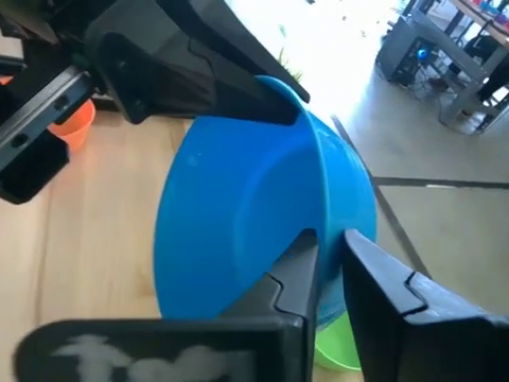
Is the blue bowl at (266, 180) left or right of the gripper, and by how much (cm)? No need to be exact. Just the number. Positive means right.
-3
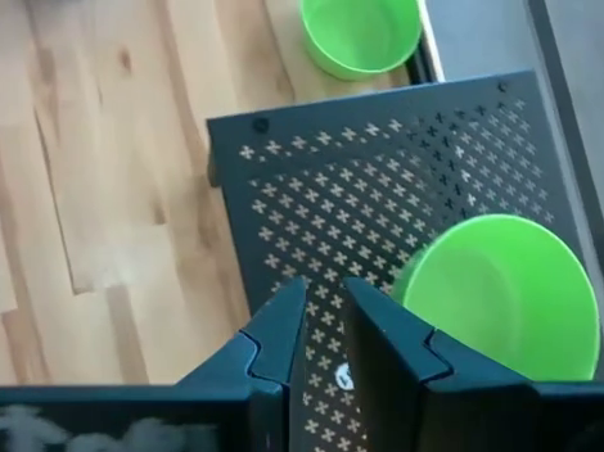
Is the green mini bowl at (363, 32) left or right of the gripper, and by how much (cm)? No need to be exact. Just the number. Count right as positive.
6
